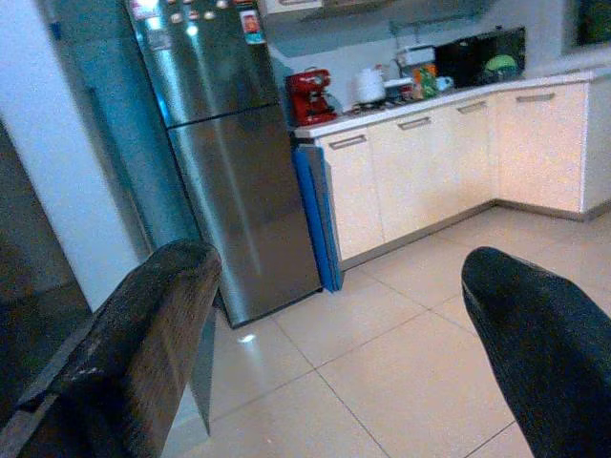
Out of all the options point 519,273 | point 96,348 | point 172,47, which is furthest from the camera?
point 172,47

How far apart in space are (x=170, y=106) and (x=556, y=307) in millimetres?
1404

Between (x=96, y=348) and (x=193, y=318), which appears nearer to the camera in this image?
(x=96, y=348)

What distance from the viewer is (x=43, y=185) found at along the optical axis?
83.0 centimetres

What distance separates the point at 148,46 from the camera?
4.055 ft

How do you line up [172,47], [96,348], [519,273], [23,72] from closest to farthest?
[96,348]
[519,273]
[23,72]
[172,47]

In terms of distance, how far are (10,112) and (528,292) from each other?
989 mm

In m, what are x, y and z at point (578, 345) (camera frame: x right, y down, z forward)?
(0.043, 0.019, 0.062)

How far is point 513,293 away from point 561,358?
1.7 centimetres

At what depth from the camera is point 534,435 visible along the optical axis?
7.5 cm

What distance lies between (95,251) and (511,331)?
3.195 ft

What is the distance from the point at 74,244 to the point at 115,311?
947 mm

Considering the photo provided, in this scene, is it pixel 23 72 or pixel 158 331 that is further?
pixel 23 72

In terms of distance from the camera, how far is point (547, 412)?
0.07m

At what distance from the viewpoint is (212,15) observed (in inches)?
50.98

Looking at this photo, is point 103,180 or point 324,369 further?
point 324,369

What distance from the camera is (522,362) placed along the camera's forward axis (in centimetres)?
7.6

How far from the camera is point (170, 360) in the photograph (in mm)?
74

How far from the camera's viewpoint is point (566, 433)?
66 mm

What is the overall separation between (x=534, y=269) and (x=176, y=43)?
1421 mm

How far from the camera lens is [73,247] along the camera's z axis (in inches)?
34.45

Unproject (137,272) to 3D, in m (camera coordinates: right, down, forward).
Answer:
(-0.035, 0.009, 0.080)

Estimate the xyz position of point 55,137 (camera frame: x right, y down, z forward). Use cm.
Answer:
(-53.7, -19.2, 81.9)
